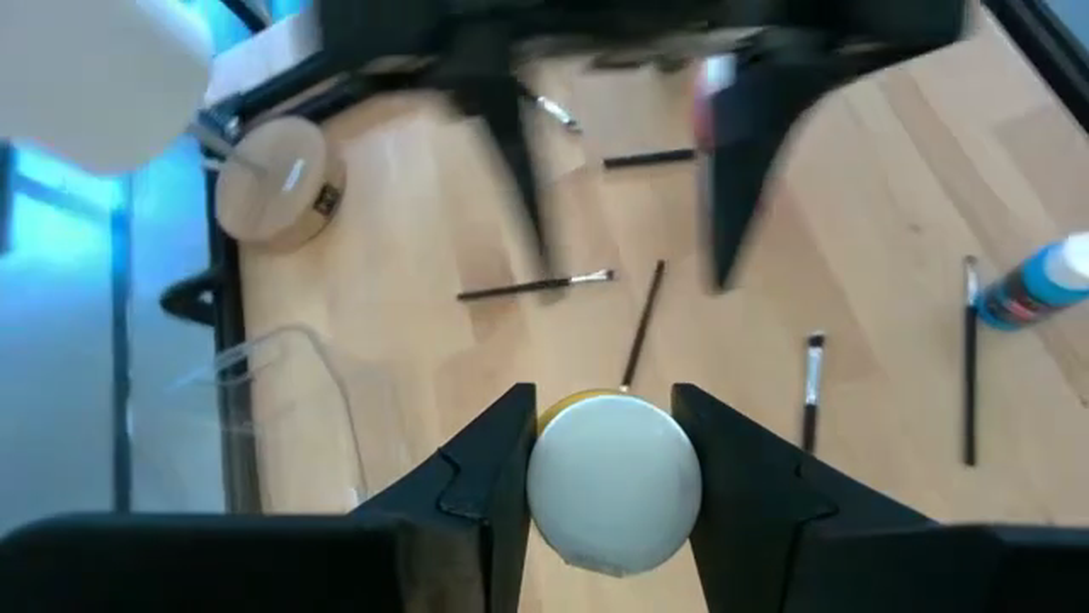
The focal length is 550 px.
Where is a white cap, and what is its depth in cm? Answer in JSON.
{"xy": [615, 487], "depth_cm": 8.3}
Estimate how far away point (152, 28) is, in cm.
37.0
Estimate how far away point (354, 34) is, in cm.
14.5
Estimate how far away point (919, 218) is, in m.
0.395
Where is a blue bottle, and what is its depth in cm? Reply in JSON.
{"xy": [1045, 286], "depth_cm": 29.7}
